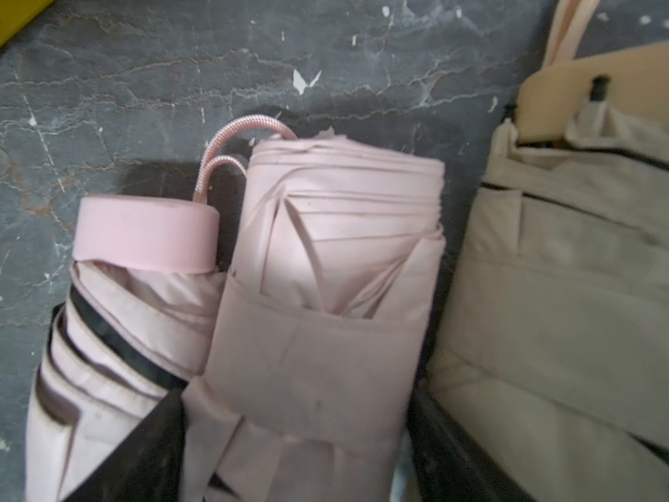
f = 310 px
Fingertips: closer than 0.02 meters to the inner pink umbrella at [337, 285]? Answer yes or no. no
